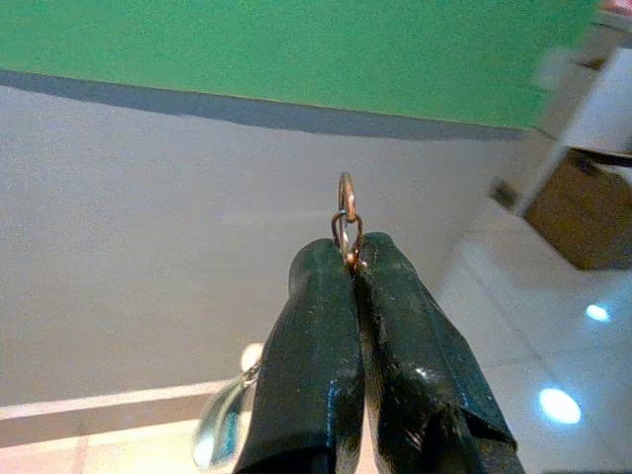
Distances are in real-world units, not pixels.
spatial distance the point at x=456, y=53 to the point at x=377, y=252 ... 44.9 cm
line length the point at x=42, y=47 to the point at x=50, y=228 ... 20.8 cm
the point at x=405, y=276-to-point at x=42, y=47 depth gap ... 27.7 cm
the point at x=377, y=252 distance from viewpoint ... 8.3 cm
the point at x=289, y=114 ↔ the point at x=145, y=427 distance ... 68.1 cm
the point at x=50, y=228 depth from viewpoint ... 47.1 cm
range to the point at x=145, y=427 ... 78.4 cm
